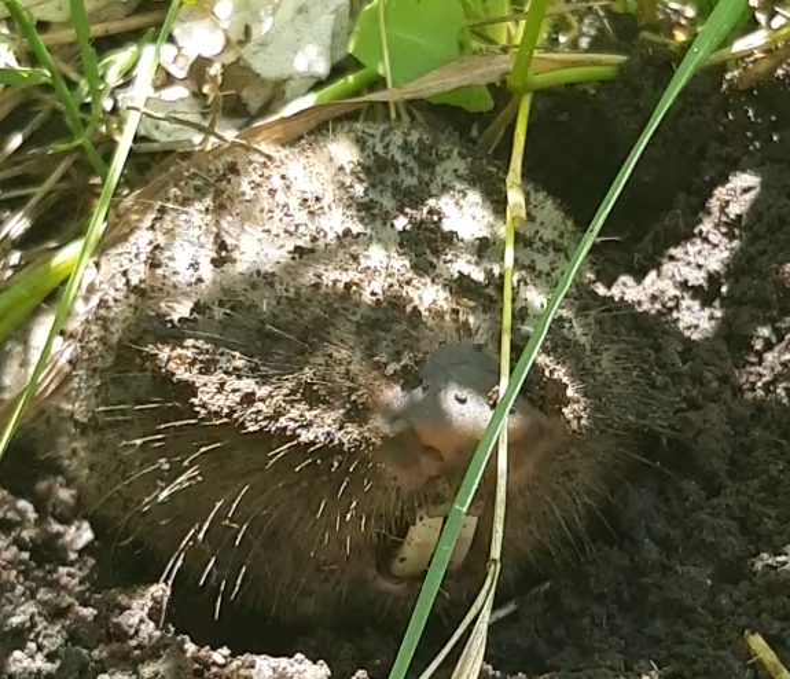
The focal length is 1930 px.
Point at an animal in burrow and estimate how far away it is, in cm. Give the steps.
Position in the image: (335, 375)
Edges: (44, 403), (649, 370)
Apparent span = √((649 - 44)² + (403 - 370)²) = 606 px
True span ≈ 7.0 cm
Distance from the camera = focal length × true span / apparent span = 1930 × 7.0 / 606 = 22.3 cm
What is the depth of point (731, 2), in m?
0.209
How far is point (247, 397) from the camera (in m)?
0.213
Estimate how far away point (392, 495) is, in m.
0.208
